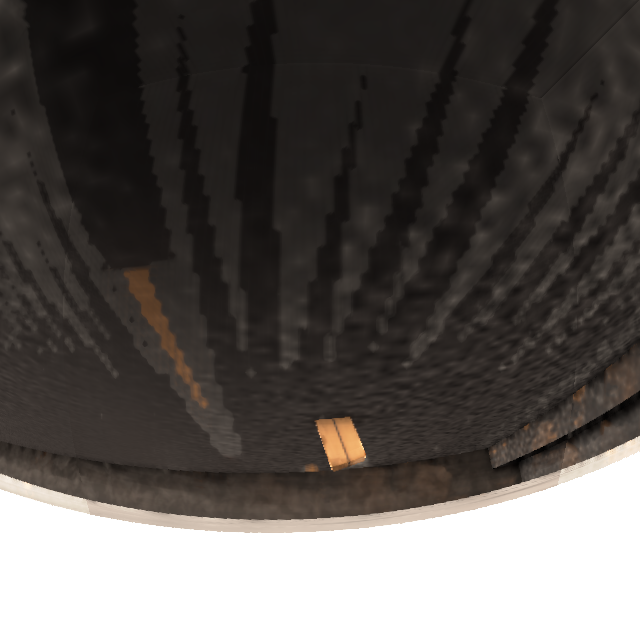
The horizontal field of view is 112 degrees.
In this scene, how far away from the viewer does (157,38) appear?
0.082m

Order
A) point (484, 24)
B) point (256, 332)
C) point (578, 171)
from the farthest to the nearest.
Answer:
point (256, 332), point (578, 171), point (484, 24)

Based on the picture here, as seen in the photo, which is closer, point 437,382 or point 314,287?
point 314,287

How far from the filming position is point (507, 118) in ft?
0.383

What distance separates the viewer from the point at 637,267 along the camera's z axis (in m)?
0.205

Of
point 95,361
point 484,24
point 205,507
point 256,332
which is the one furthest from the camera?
point 205,507

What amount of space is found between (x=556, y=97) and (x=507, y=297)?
16.4 cm

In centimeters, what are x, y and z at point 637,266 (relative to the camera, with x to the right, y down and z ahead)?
(30.1, -5.1, 20.3)

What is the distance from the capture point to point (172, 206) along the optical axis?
0.152 meters

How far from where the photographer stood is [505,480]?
2.667ft

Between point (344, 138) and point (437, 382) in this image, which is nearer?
point (344, 138)

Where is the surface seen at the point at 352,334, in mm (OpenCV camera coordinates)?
(26, 12, 265)

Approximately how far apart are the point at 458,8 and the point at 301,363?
28.5 cm

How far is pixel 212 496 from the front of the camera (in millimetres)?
821

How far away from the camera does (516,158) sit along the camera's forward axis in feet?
0.441

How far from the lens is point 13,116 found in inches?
3.39

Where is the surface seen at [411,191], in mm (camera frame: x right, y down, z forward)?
(47, -66, 155)

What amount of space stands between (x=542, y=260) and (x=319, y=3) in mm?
215

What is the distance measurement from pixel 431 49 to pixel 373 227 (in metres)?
0.100

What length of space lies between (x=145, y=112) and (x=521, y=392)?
561 millimetres

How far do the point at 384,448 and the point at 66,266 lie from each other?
65.7 cm

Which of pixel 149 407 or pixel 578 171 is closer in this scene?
pixel 578 171

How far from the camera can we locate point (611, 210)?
15.6 cm
